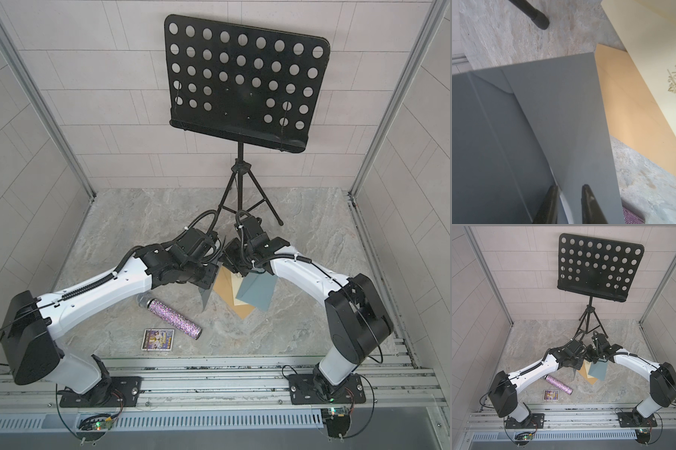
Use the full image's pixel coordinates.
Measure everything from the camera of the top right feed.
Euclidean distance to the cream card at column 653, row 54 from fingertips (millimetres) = 139
